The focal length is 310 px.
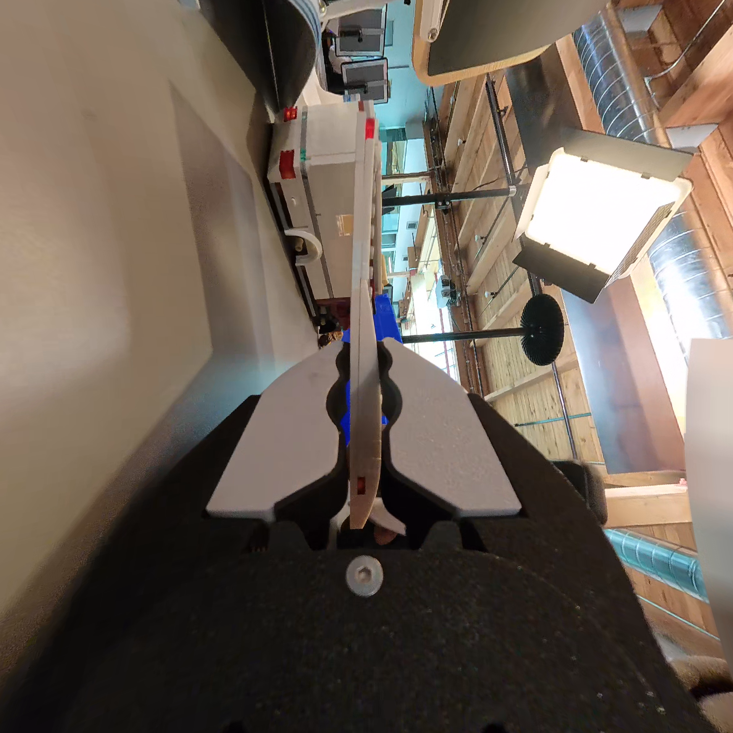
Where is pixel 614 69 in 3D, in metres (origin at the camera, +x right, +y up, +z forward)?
(1.662, 1.990, 2.062)

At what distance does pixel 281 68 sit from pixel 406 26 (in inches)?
269.87

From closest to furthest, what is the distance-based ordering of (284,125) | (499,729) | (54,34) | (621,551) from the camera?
(499,729) < (54,34) < (284,125) < (621,551)

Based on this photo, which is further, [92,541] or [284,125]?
[284,125]

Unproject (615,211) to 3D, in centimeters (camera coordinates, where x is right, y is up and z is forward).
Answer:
(53.0, 32.9, 65.4)

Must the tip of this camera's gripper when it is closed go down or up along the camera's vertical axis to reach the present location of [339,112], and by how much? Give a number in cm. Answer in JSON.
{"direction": "up", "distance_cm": 14.8}

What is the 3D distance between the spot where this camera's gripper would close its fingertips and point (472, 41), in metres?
0.527

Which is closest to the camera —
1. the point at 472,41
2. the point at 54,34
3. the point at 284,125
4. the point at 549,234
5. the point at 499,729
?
the point at 499,729

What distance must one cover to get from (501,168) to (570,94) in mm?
2433

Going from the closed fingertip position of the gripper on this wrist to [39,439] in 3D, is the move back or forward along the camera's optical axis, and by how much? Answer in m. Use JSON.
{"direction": "back", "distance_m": 0.094}

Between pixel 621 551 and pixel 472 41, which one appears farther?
pixel 621 551

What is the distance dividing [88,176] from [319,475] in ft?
0.257

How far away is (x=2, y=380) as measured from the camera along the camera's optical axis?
4.5 centimetres

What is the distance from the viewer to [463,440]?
0.079m

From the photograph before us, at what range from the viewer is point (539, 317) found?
1.724 m

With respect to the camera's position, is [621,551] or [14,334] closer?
[14,334]

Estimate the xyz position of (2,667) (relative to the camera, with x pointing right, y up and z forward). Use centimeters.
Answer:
(-5.1, -4.2, 4.3)

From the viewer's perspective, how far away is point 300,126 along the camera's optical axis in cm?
18.6

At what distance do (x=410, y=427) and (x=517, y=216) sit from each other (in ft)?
15.511

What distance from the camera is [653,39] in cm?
253.8

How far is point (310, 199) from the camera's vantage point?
18.6 cm

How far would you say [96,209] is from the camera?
0.208ft

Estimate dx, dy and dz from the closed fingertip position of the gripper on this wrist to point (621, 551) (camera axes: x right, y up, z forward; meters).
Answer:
(1.845, -1.346, 2.081)

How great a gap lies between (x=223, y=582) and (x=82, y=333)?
52mm

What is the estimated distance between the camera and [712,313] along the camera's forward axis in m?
1.554

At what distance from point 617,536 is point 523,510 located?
3.136 m

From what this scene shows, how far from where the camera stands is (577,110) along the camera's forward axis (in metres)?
2.614
